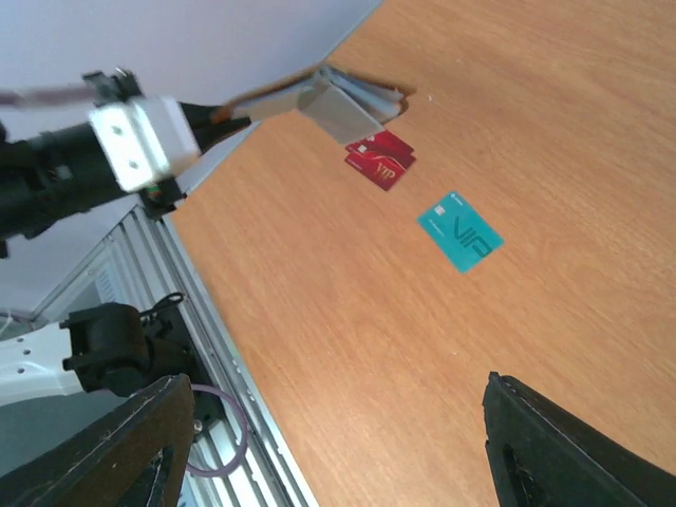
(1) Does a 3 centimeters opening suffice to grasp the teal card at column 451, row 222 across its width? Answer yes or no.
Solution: No
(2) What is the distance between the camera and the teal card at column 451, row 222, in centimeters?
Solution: Approx. 45.1 centimeters
